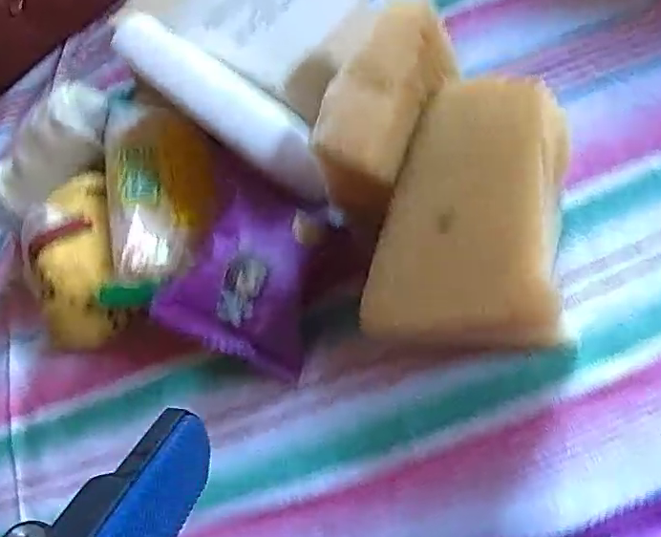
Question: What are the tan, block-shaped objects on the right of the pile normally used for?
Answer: They are normally used for wiping and cleaning surfaces.

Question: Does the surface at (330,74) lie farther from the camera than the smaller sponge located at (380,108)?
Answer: yep

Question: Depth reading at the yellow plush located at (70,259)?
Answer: ~21.5 cm

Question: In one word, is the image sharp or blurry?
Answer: Blurry

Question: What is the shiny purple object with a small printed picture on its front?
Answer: A sealed purple packet

